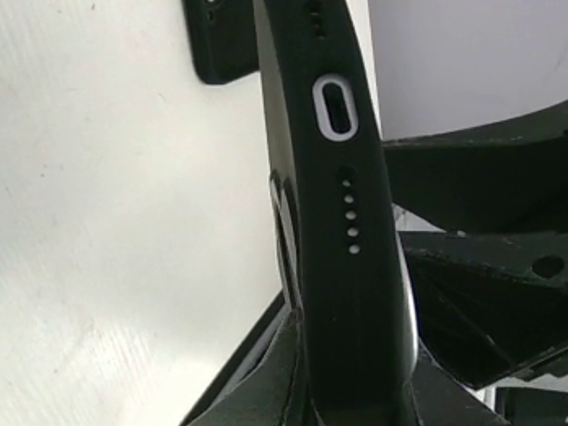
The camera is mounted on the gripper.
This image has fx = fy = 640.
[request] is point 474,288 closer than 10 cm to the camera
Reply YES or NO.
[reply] NO
